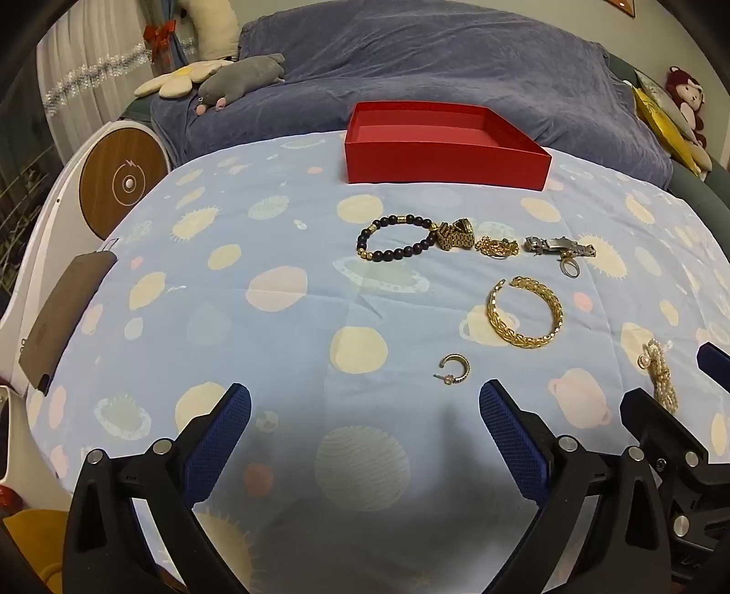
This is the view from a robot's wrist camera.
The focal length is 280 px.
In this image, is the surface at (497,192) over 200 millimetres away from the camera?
yes
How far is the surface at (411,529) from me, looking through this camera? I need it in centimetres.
10.4
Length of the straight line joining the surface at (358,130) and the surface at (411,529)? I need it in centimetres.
51.5
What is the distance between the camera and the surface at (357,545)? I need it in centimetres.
9.9
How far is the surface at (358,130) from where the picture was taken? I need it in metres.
0.416
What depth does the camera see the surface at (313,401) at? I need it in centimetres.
15.0
